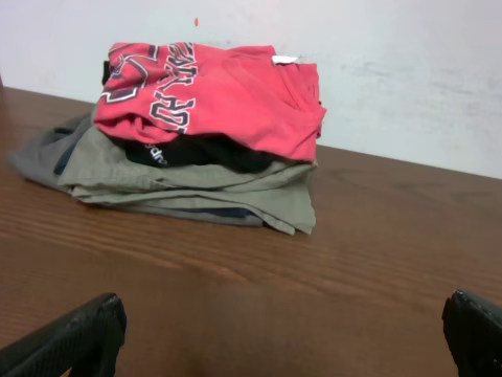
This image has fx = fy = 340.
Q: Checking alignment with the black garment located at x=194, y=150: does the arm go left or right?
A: left
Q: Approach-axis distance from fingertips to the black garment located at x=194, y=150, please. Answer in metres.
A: 0.273 m
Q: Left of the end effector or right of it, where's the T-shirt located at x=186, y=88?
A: left
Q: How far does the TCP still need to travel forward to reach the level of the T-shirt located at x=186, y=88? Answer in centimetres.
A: 30.4 cm
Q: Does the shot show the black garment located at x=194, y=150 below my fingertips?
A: no
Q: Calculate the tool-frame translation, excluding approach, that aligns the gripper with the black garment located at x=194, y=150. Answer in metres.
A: left: 0.098 m; down: 0.051 m
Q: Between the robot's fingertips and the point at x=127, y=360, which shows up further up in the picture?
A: the robot's fingertips
